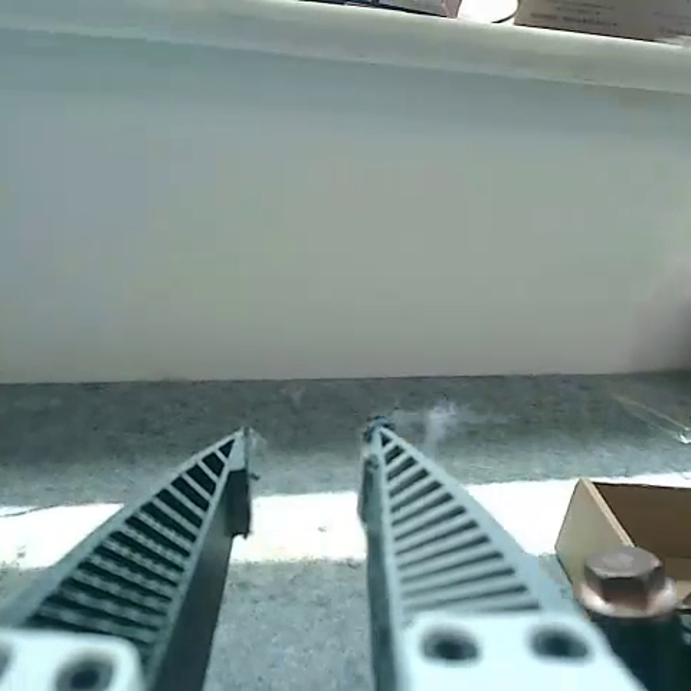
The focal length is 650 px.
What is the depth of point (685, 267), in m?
0.552
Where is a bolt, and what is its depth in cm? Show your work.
Position in the image: (628, 575)
Edge pixels: (585, 575), (665, 575)
Apparent size = 665 - 585 = 80 px
Physical size ~ 1.6 cm
Depth = focal length * physical size / apparent size = 650 * 1.6 / 80 = 13.0 cm
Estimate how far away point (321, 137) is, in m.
0.447
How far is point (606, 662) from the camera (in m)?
0.073
